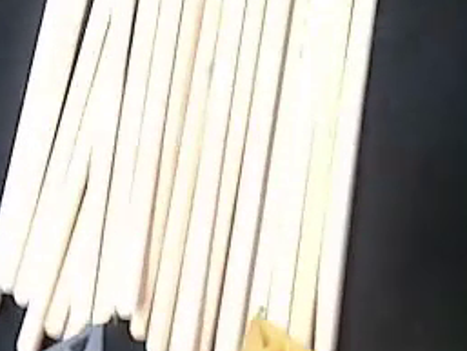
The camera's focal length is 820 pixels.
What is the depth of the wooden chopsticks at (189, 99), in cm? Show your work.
Physical span ≈ 8.9 cm
Edge pixels: (30, 80), (360, 121)
Span in the image = √((360 - 30)² + (121 - 80)²) = 333 px
Distance = focal length × physical span / span in the image = 820 × 8.9 / 333 = 21.9 cm
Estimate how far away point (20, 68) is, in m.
0.23
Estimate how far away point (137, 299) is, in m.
0.22
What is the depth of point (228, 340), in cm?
21.0
